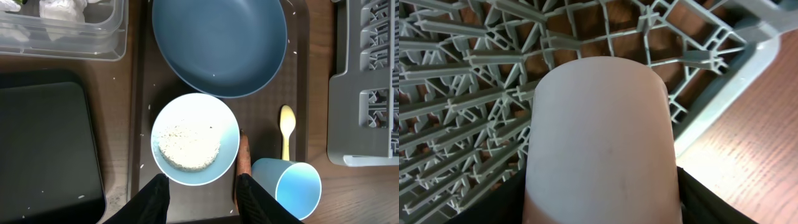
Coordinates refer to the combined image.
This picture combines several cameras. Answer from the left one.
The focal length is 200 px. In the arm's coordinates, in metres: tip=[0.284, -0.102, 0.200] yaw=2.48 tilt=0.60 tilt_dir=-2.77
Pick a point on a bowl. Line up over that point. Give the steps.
Bowl: pixel (194, 140)
Where the gripper would land: (155, 144)
Gap right in the image ≈ 0.059 m
Gap up in the image ≈ 0.002 m
Image right, in the arm's axes = (cos(yaw), sin(yaw)) = (cos(2.48), sin(2.48)) = (-0.789, 0.614)
Image up, in the arm's axes = (-sin(yaw), cos(yaw)) = (-0.614, -0.789)
Move = gap right × image right + gap up × image up = 0.059 × (-0.789, 0.614) + 0.002 × (-0.614, -0.789) = (-0.048, 0.035) m
New position = tip + move = (0.284, -0.102) + (-0.048, 0.035) = (0.236, -0.067) m
Length of the move = √((-0.048)² + 0.035²) = 0.059 m
Already lined up (within 0.02 m)? 0.059 ≥ 0.02, so no
